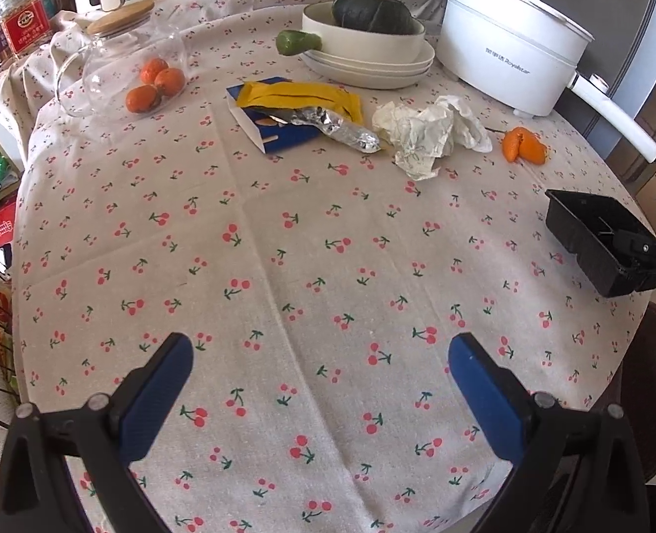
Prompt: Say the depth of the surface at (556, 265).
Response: Around 21.4 centimeters

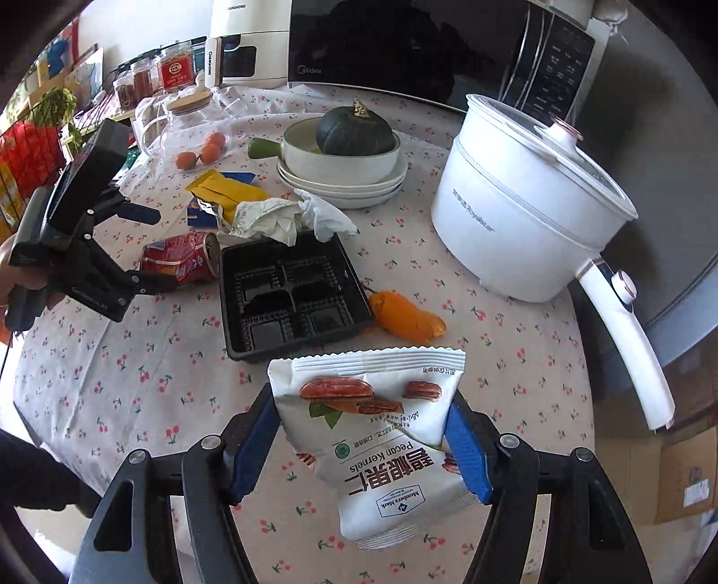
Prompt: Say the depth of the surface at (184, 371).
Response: Around 20.4 centimeters

